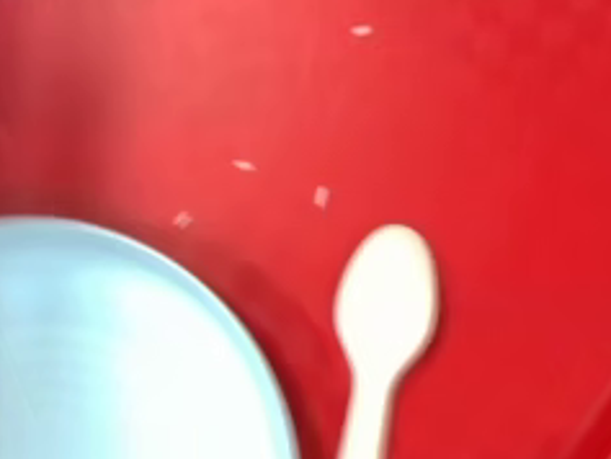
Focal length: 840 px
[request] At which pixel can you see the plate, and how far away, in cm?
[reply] (6, 447), 31.7 centimeters
